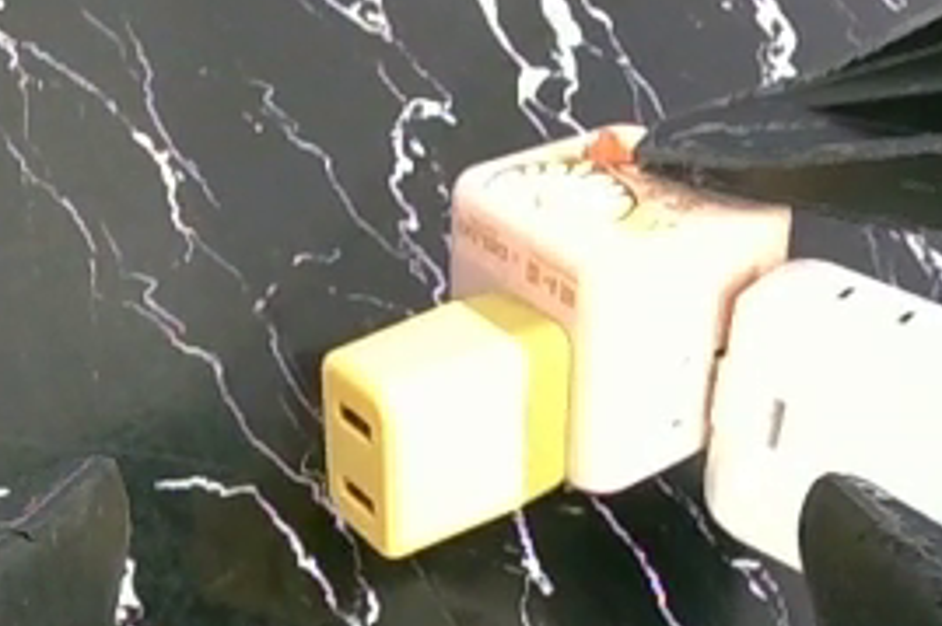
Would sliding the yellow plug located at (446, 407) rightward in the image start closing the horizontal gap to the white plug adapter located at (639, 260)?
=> yes
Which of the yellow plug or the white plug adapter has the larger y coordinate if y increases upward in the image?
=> the white plug adapter
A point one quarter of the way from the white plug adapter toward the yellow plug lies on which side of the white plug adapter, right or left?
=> left
